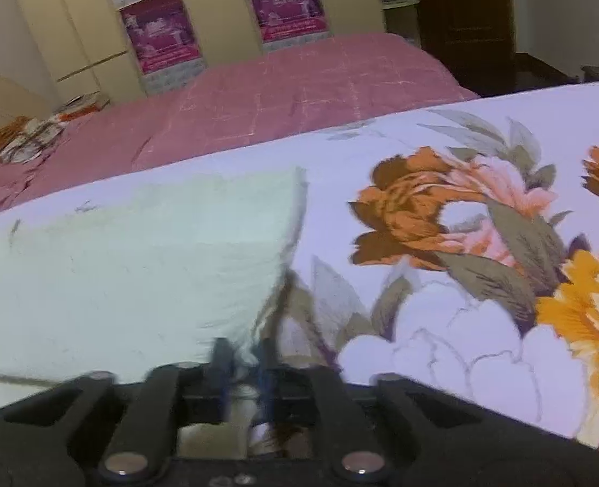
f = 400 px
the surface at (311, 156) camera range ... 291 millimetres
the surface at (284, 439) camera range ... 129 millimetres
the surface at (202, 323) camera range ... 166 millimetres
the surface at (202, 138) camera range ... 1045 millimetres
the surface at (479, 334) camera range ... 153 millimetres
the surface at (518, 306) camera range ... 157 millimetres
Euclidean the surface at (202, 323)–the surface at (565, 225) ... 192 millimetres
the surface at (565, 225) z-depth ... 184 millimetres
